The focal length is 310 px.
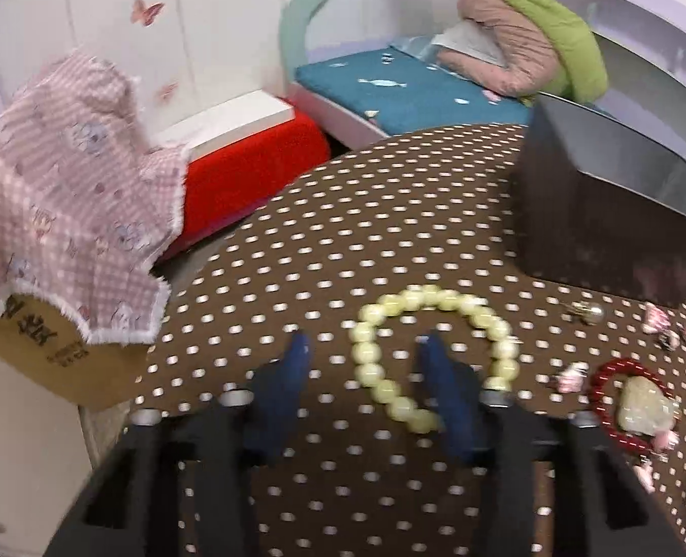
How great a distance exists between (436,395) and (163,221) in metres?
0.936

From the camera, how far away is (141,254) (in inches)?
29.19

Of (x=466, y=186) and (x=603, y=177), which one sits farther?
(x=466, y=186)

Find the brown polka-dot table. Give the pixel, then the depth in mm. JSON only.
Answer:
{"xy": [365, 221], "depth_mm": 171}

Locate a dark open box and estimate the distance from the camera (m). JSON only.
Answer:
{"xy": [614, 210], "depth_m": 0.094}

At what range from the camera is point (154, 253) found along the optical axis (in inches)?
30.95

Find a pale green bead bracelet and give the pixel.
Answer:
(448, 300)

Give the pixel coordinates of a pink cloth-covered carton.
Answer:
[51,221]

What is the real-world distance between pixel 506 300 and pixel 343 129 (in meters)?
0.959

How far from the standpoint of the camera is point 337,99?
91.2 cm

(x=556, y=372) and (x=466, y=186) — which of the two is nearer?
(x=556, y=372)

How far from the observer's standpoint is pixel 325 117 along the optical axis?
3.298ft

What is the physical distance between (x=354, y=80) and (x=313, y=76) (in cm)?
17.4

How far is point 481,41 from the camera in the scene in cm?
86.5

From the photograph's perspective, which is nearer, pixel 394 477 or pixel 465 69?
pixel 394 477

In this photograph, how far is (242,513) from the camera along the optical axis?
0.046m

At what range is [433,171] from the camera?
0.194 m

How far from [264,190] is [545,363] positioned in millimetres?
1076

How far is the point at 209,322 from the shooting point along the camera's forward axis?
0.138 meters

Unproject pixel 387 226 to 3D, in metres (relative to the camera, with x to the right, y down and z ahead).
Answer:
(0.024, -0.028, 0.167)

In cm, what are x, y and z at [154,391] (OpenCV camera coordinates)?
(-8.7, 5.2, 11.7)
